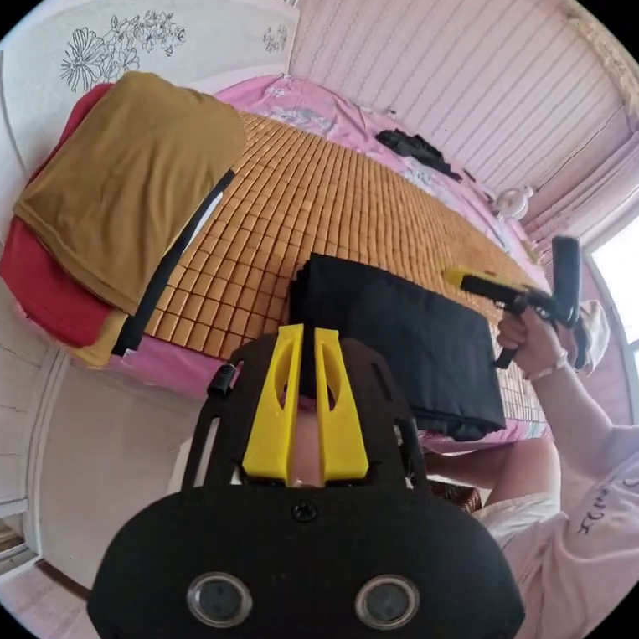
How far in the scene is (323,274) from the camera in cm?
42.1

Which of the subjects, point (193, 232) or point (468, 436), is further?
point (468, 436)

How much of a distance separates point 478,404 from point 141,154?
0.73m

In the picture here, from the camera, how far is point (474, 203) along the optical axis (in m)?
1.17

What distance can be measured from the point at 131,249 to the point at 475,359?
0.70m

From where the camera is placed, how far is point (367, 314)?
422mm

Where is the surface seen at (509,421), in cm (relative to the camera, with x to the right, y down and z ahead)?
(56.3, 29.4, 51.9)

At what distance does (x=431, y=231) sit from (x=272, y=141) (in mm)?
618

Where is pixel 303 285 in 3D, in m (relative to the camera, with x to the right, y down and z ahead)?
(-0.027, -0.059, 0.404)

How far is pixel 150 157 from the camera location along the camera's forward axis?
18.6cm

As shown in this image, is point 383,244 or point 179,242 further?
point 383,244

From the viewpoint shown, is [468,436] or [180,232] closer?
[180,232]

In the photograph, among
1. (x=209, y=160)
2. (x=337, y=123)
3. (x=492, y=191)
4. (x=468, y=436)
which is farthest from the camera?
(x=492, y=191)

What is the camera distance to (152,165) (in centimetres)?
19.1

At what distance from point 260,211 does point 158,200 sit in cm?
28.4

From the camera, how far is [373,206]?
2.137 feet

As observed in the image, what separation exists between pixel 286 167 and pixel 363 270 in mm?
397

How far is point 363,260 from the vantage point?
0.52 m

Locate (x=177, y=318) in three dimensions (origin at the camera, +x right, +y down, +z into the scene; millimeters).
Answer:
(-217, -2, 322)

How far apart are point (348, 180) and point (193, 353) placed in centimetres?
67.1

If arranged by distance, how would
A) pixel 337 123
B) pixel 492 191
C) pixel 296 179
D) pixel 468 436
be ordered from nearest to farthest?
1. pixel 468 436
2. pixel 296 179
3. pixel 337 123
4. pixel 492 191

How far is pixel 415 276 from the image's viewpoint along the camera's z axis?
1.903 feet

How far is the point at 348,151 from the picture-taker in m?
0.79
